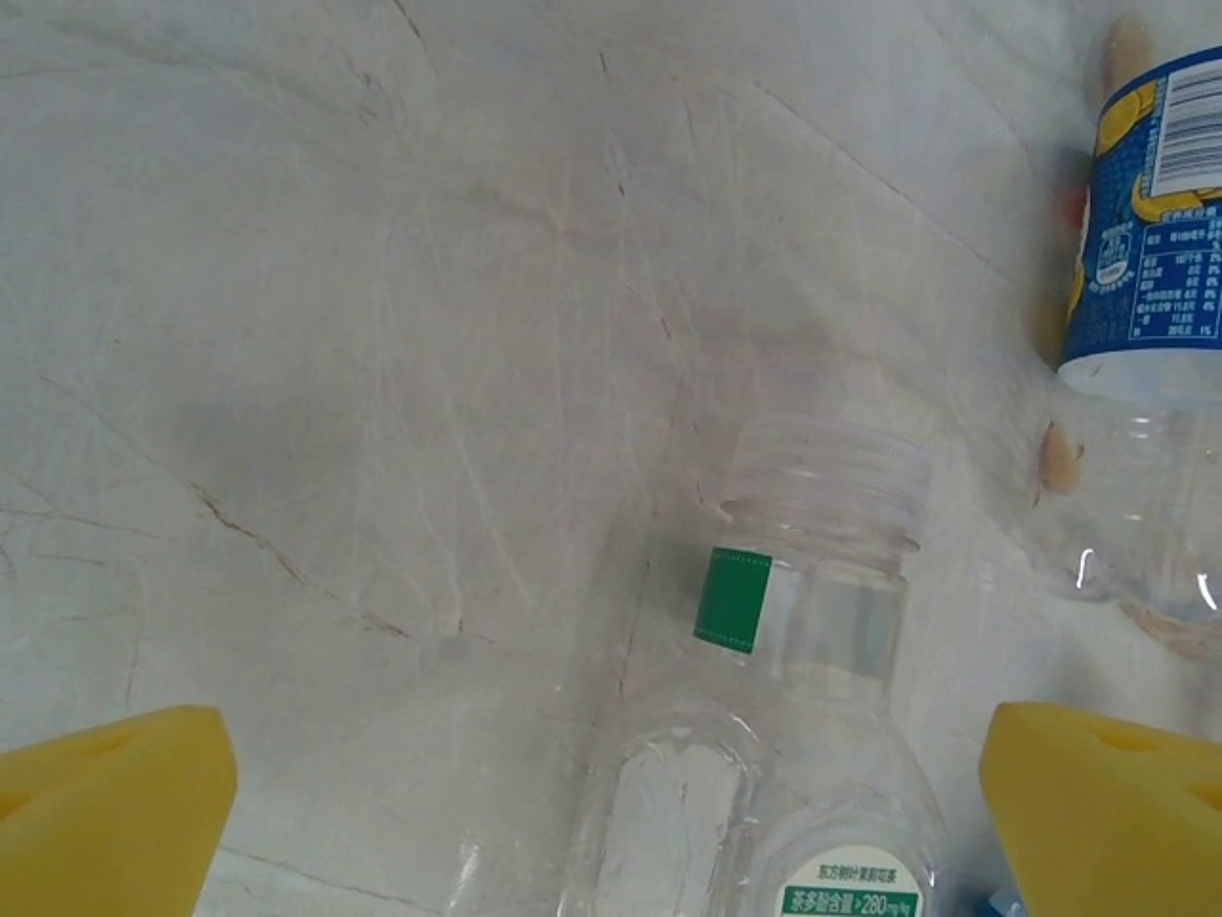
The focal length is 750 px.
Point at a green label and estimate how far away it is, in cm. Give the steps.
Location: (736, 583)
Endpoints: (722, 646), (743, 552)
Size in the image = √((743 - 722)² + (646 - 552)²) = 96 px
True size ≈ 1.8 cm
Depth = focal length × true size / size in the image = 750 × 1.8 / 96 = 14.1 cm
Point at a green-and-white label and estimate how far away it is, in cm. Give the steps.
Location: (846, 879)
Endpoints: (789, 881), (915, 881)
Size in the image = 915 - 789 = 126 px
True size ≈ 2.2 cm
Depth = focal length × true size / size in the image = 750 × 2.2 / 126 = 13.1 cm
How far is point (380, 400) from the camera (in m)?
0.147
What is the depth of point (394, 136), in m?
0.147
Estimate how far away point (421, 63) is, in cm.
14.9
